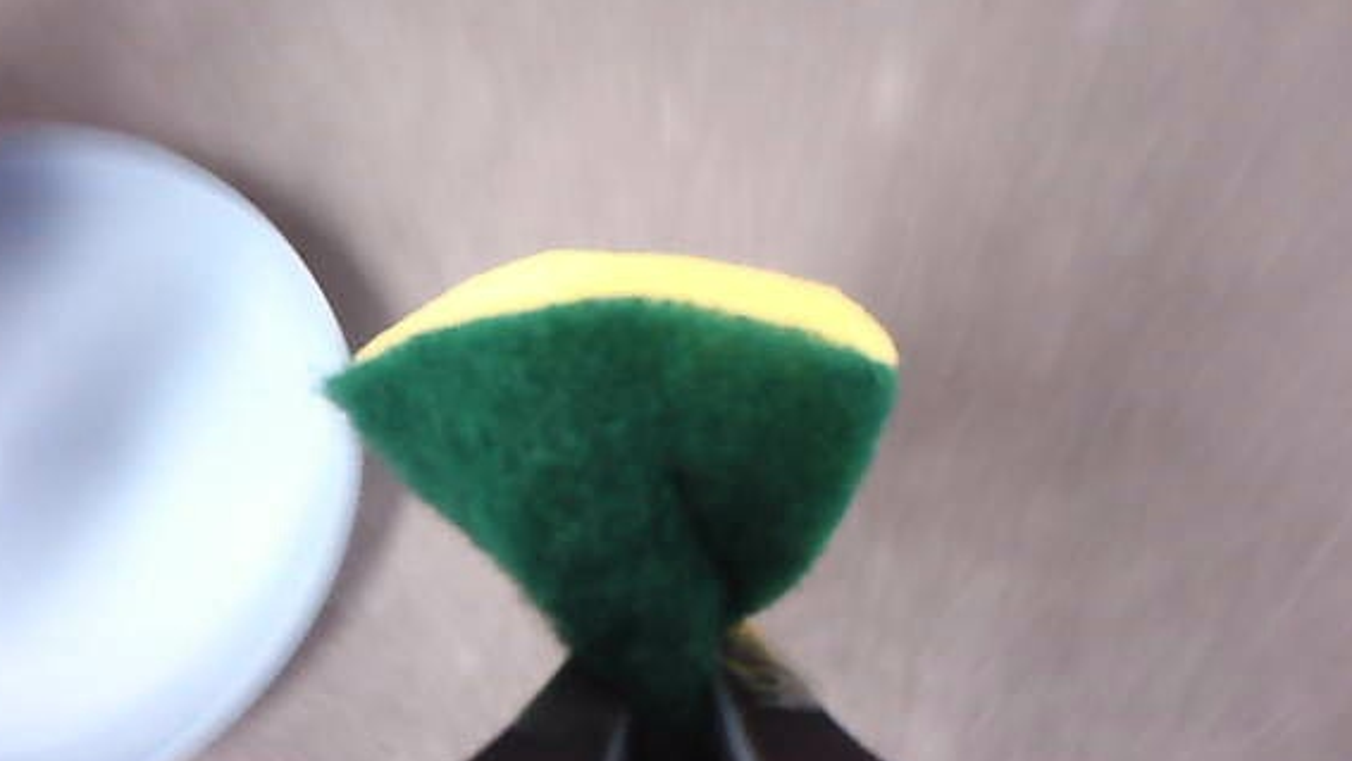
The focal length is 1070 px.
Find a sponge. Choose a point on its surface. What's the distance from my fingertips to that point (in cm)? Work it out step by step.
Where the fingertips would meet: at (668, 631), depth ≈ 13.4 cm
Sponge: at (642, 428), depth ≈ 10.3 cm
Ahead = object depth - fingertip depth = 10.3 - 13.4 = -3.1 cm
Right of the fingertips ≈ -0.3 cm
Down from the fingertips ≈ -2.6 cm
Distance = √(ahead² + right² + down²) = √((-3.1)² + (-0.3)² + (-2.6)²) = 4.1 cm
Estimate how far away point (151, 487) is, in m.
0.309
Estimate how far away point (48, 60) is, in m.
0.353
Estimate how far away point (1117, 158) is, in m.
0.350
